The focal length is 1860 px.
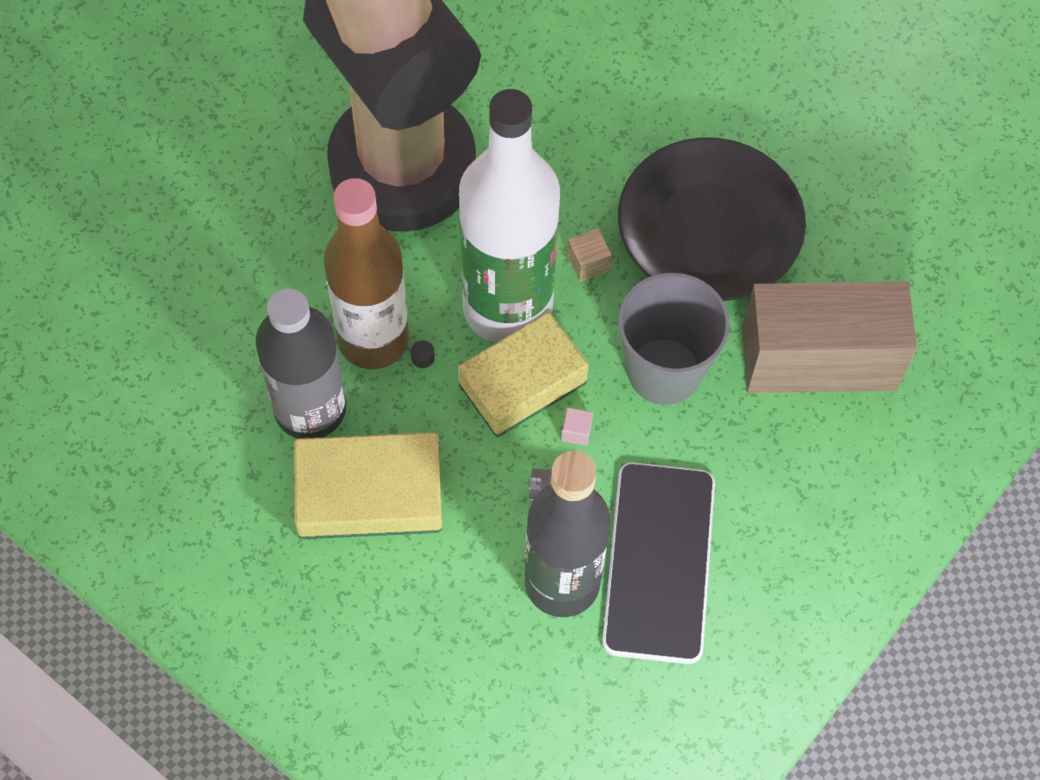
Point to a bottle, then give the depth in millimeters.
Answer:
(366, 281), 1410 millimeters

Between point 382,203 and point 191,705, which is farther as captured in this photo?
point 191,705

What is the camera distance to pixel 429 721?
1.422 m

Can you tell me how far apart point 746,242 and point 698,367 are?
0.191m

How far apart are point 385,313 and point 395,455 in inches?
4.46

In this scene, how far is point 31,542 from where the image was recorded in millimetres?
1477

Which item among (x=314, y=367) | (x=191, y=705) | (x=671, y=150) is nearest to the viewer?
(x=314, y=367)

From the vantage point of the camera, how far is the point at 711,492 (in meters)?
1.494

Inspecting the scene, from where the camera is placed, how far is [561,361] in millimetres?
1508

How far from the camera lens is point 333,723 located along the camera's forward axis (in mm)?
1420

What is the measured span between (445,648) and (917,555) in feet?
1.252

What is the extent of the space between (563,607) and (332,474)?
0.211 meters

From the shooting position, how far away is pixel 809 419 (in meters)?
1.530

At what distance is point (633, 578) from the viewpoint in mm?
1463

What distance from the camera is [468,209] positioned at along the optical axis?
4.556ft

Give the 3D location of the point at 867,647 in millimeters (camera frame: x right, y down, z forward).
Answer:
(271, 201, 1450)

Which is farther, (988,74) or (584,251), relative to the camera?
(988,74)

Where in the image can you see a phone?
(659, 563)

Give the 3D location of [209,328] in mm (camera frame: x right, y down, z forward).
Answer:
(-260, -52, 1558)
